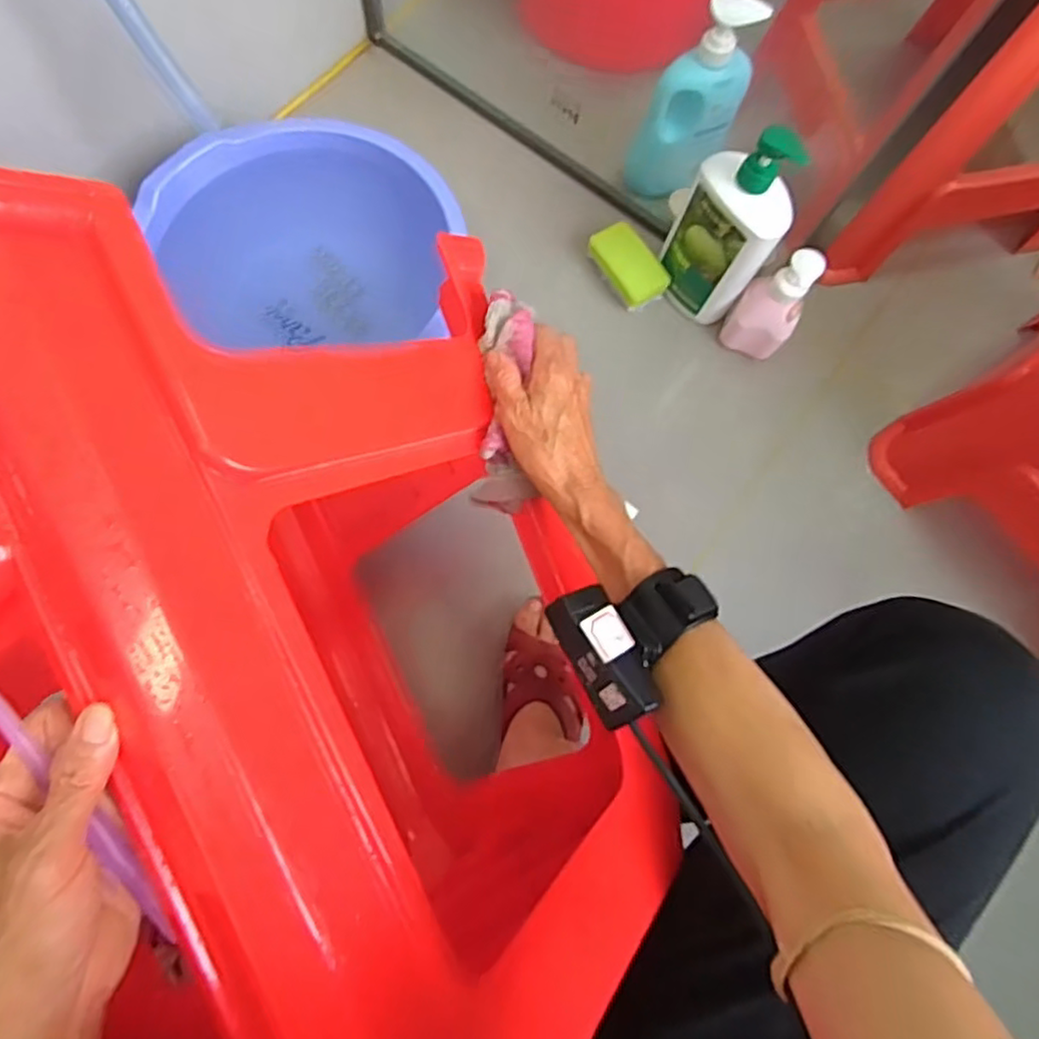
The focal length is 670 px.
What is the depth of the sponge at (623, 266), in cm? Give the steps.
Endpoints: (603, 228), (652, 301)
Actual span ≈ 10.9 cm
Span in pixels = sqrt((652 - 603)^2 + (301 - 228)^2) = 88 px
Distance = focal length * actual span / span in pixels = 670 * 10.9 / 88 = 83.0 cm
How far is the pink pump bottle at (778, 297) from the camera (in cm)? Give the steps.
Endpoints: (817, 250), (740, 354)
Actual span ≈ 14.8 cm
Span in pixels = sqrt((817 - 740)^2 + (354 - 250)^2) = 129 px
Distance = focal length * actual span / span in pixels = 670 * 14.8 / 129 = 76.9 cm
